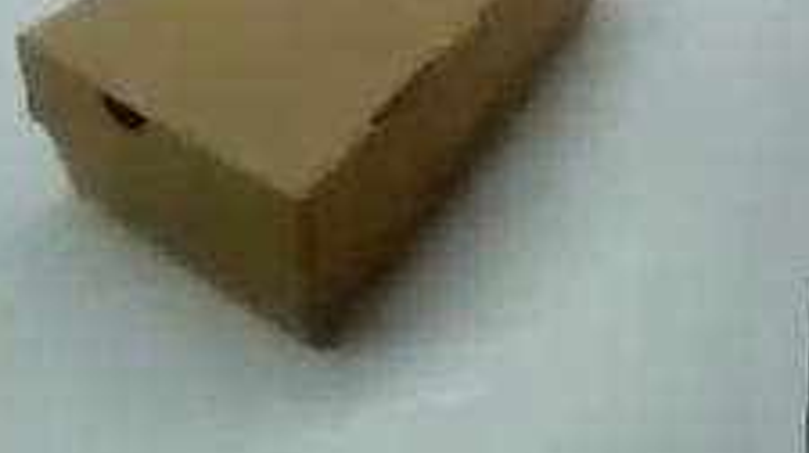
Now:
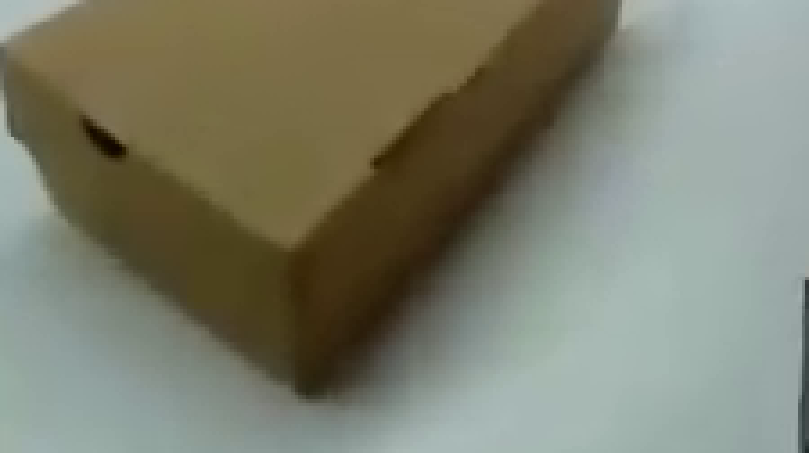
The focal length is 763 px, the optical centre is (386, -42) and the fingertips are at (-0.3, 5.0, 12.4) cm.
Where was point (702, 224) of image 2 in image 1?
[682, 185]
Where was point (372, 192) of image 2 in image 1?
[372, 145]
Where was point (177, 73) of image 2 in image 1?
[185, 53]
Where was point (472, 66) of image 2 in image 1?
[453, 41]
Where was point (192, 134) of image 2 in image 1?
[202, 105]
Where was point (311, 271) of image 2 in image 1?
[316, 228]
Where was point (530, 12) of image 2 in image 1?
out of view
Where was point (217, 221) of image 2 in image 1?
[229, 177]
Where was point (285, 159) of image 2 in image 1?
[289, 123]
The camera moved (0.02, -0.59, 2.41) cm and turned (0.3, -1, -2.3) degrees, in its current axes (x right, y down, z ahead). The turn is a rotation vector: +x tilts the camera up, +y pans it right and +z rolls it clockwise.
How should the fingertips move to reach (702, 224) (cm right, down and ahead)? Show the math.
Match in image 1: (682, 185)
Lens distortion: too large to triangulate
Estimated depth ≈ 30.4 cm
Right of the camera ≈ 14.1 cm
Down from the camera ≈ 11.8 cm
Offset = (right, down, depth) - fingertips = (14.1, 11.8, 30.4) - (-0.3, 5.0, 12.4) = (14.4, 6.8, 18.0) cm
Between the fingers? no
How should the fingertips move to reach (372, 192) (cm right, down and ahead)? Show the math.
Match in image 1: (372, 145)
Lens distortion: too large to triangulate
Estimated depth ≈ 22.2 cm
Right of the camera ≈ -0.4 cm
Down from the camera ≈ 7.0 cm
Offset = (right, down, depth) - fingertips = (-0.4, 7.0, 22.2) - (-0.3, 5.0, 12.4) = (-0.1, 2.0, 9.8) cm
Between the fingers? no
